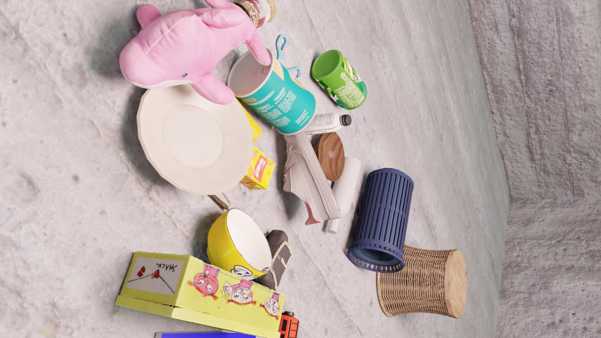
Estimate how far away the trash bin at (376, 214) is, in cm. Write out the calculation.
Opposite edges: (398, 170), (372, 271)
Real size ≈ 27.1 cm
Size in the image = √((398 − 372)² + (271 − 170)²) = 104 px
Focal length ≈ 430 px
Depth = focal length × real size / size in the image = 430 × 27.1 / 104 = 112.0 cm
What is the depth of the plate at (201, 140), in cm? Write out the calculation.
Opposite edges: (138, 139), (252, 139)
Real size ≈ 17.0 cm
Size in the image = 252 − 138 = 114 px
Depth = focal length × real size / size in the image = 430 × 17.0 / 114 = 64.1 cm
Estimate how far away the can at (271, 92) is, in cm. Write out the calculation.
Opposite edges: (238, 58), (306, 127)
Real size ≈ 17.6 cm
Size in the image = √((306 − 238)² + (127 − 58)²) = 97 px
Depth = focal length × real size / size in the image = 430 × 17.6 / 97 = 78.0 cm
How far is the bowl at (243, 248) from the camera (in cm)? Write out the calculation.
Opposite edges: (239, 209), (239, 276)
Real size ≈ 10.7 cm
Size in the image = 276 − 209 = 67 px
Depth = focal length × real size / size in the image = 430 × 10.7 / 67 = 68.7 cm
